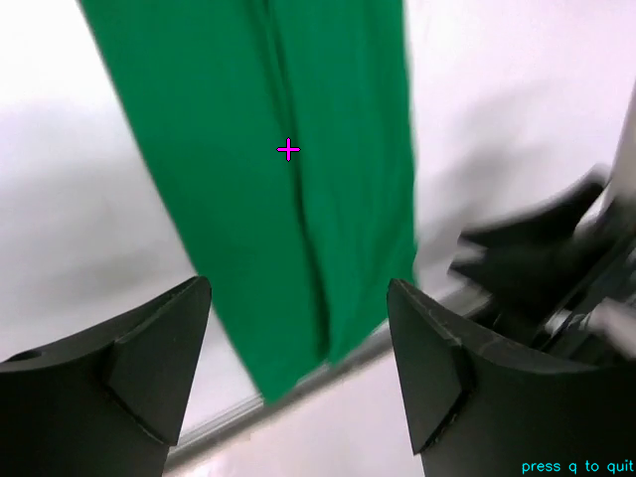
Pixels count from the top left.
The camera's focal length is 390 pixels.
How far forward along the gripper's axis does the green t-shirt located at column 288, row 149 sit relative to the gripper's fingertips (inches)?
5.6
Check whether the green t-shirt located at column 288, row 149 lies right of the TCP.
no
